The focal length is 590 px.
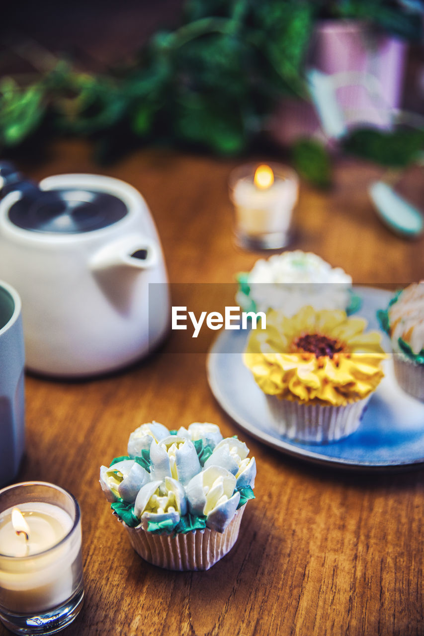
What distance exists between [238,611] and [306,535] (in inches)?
3.1

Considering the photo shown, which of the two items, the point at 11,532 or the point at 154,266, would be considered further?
the point at 154,266

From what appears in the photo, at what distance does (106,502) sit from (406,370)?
28cm

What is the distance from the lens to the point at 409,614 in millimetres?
378

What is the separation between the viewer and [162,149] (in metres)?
1.11

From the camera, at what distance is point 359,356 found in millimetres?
473

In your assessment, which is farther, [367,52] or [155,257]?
[367,52]

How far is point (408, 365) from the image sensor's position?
0.52m

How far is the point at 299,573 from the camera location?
0.41 meters

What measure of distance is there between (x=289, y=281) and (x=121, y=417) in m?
0.23

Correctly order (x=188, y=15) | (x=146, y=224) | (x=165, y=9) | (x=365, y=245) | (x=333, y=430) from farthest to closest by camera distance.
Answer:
(x=165, y=9) > (x=188, y=15) > (x=365, y=245) > (x=146, y=224) > (x=333, y=430)

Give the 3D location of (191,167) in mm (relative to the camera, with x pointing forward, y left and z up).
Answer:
(1048, 37, 270)

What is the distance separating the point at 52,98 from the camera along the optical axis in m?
1.15

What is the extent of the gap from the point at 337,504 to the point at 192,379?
20 centimetres

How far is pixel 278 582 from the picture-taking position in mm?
401

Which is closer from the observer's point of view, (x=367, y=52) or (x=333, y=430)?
(x=333, y=430)

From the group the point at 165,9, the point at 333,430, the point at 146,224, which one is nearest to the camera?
the point at 333,430

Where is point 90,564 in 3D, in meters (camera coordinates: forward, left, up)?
(0.42, 0.09, -0.18)

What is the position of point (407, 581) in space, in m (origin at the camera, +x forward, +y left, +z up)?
(0.40, -0.13, -0.18)

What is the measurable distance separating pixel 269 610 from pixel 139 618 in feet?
0.28

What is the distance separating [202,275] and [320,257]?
0.17m

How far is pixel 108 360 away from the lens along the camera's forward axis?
1.90ft

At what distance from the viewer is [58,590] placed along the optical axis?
1.17ft
